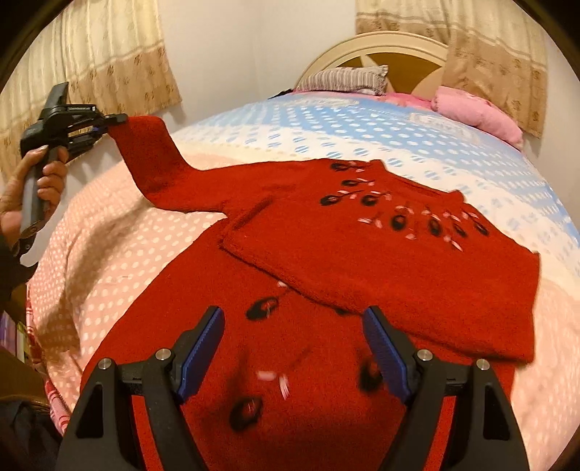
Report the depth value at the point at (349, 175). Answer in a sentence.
Looking through the camera, the point at (349, 175) is about 33.1cm away.
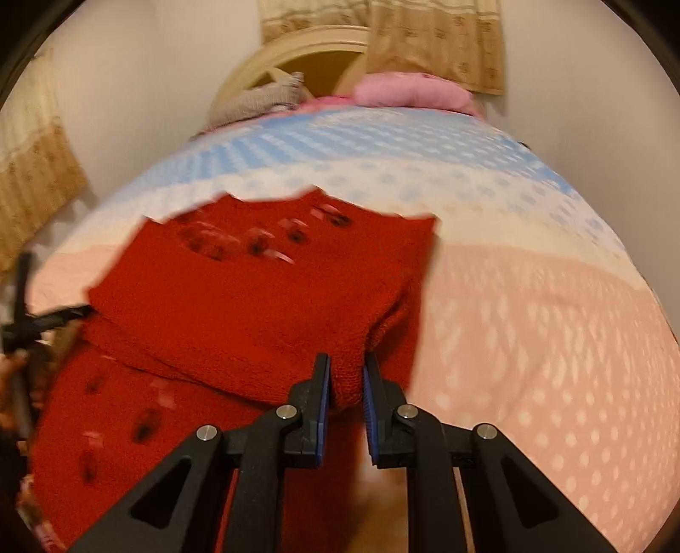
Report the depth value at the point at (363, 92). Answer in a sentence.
Looking through the camera, the point at (363, 92) is about 90.9cm away.
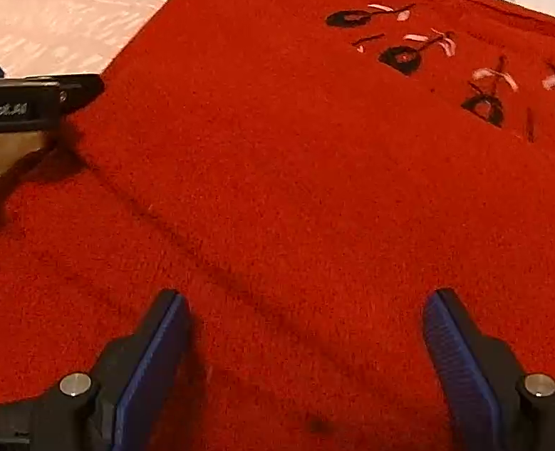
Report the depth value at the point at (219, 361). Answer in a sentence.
Looking through the camera, the point at (219, 361) is about 12.4cm away.
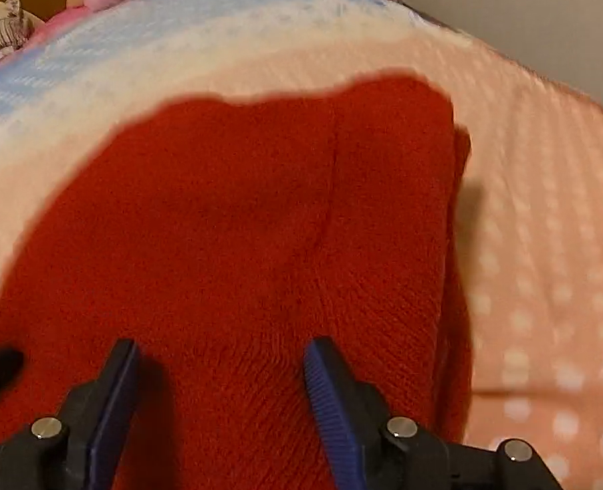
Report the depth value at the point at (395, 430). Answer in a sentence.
Looking through the camera, the point at (395, 430) is about 7.3cm away.
